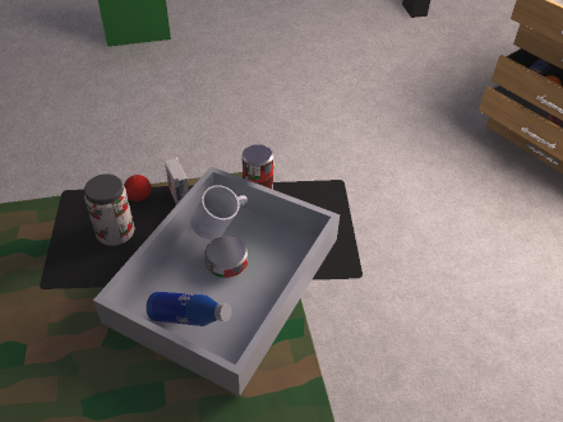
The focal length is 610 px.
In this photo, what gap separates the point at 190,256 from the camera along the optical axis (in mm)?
1235

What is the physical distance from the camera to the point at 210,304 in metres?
1.032

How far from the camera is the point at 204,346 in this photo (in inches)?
43.10

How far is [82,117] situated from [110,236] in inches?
57.90

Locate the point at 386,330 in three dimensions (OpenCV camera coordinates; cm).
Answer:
(31.2, 36.0, 186.4)

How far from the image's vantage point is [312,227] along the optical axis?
1.271 metres

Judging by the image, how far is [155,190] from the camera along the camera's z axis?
1.368m

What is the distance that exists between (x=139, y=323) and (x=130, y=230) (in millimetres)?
272

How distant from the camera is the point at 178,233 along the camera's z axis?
1257 millimetres

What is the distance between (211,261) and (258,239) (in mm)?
132

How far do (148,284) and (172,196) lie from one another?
245mm

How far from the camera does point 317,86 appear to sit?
2713mm

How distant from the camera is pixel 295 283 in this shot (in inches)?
43.60

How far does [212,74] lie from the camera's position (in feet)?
9.069

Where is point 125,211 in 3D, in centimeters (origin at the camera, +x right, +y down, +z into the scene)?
(-31.2, 0.0, 120.9)

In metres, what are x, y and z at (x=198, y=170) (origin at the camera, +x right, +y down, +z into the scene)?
(-0.317, -0.156, 2.331)
